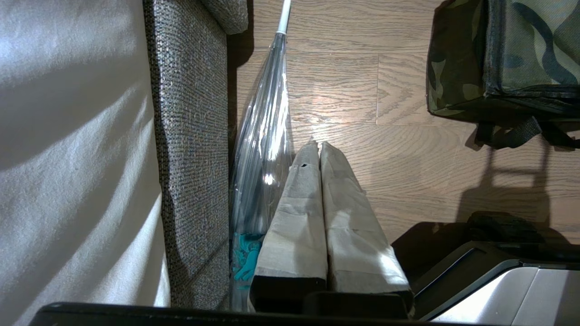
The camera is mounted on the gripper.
In the depth comparison of the spot at [442, 120] and the spot at [212, 85], the closer one is the spot at [212, 85].
The 3D distance between the spot at [244, 114] and the spot at [486, 164] comes to 19 inches.
The range from the camera to the spot at [287, 21] is 21 inches.
